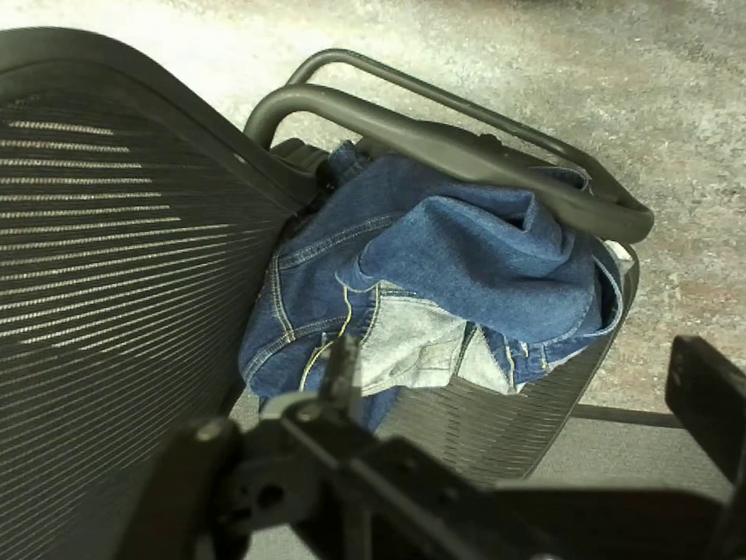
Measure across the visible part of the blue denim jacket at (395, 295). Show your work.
Real span ≈ 34.3 cm
Edges: (271, 261), (584, 347)
Span in pixels = √((584 - 271)² + (347 - 261)²) = 325 px
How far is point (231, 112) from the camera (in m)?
1.10
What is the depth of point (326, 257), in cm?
59.9
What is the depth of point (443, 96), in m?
1.07
